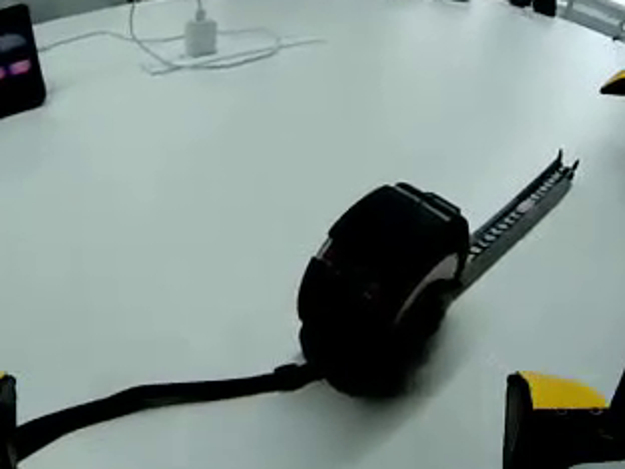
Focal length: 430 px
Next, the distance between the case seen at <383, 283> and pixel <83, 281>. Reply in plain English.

About 18.1 cm apart.

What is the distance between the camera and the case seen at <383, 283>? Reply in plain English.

Its depth is about 15.8 cm.

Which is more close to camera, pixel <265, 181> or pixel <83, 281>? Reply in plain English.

Pixel <83, 281> is closest.

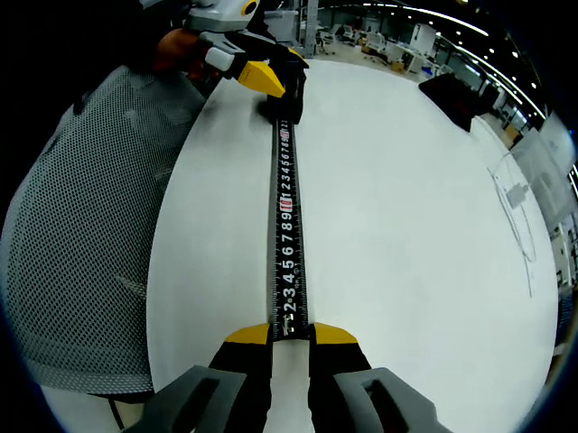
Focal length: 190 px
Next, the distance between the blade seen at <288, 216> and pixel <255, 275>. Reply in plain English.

About 5.2 cm apart.

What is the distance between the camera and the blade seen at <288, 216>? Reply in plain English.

Its depth is about 15.0 cm.

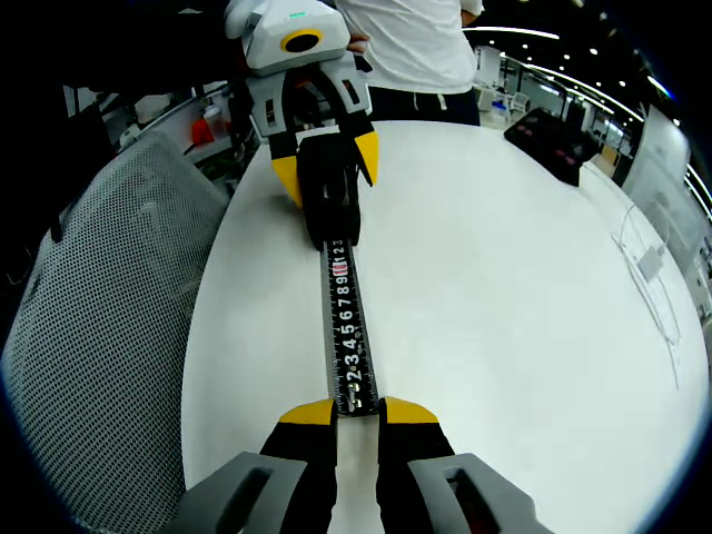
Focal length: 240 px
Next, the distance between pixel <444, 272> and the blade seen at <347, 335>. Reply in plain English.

About 8.8 cm apart.

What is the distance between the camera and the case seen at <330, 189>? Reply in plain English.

Its depth is about 17.7 cm.

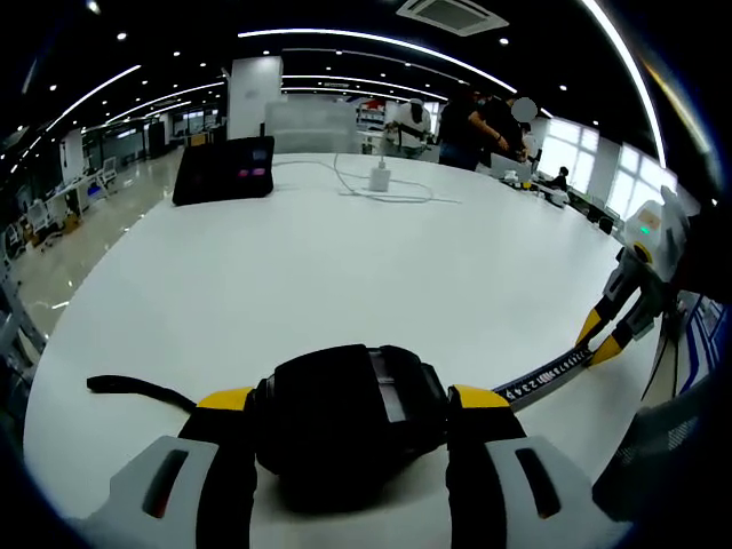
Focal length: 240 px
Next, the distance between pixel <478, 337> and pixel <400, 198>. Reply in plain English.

About 38.8 cm apart.

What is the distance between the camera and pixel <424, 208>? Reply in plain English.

Its depth is about 48.0 cm.

